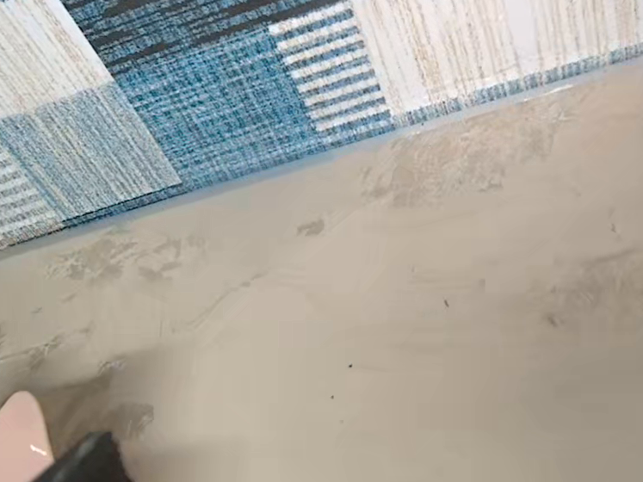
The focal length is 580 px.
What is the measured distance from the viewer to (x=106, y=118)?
1.749 feet

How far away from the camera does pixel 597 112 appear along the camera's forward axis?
395 mm

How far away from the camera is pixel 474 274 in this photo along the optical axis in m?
0.360

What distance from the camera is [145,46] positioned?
0.481 metres

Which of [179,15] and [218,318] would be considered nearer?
[218,318]

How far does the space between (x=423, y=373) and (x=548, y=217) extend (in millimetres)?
123

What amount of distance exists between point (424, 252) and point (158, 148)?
0.284 m

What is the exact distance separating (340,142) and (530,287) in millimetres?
247

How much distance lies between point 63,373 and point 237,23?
269mm

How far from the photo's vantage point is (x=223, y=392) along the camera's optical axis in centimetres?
38.8

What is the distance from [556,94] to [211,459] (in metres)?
0.332

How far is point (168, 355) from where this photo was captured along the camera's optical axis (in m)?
0.428

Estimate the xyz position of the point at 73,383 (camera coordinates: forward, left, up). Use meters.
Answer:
(0.451, 0.165, -0.086)

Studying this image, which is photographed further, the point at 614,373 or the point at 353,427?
the point at 353,427

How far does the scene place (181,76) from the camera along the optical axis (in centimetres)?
49.8

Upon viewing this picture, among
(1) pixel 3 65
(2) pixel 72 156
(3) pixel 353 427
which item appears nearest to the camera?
(3) pixel 353 427

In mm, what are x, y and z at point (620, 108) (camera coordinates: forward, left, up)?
(389, -218, 89)

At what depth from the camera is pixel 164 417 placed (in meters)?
0.396

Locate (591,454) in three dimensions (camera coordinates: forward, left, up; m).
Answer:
(0.274, -0.127, -0.092)

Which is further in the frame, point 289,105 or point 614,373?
point 289,105

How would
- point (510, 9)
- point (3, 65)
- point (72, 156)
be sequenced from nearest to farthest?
point (510, 9), point (3, 65), point (72, 156)

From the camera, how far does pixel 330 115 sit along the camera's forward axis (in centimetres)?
51.3

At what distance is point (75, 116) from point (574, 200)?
1.382 ft
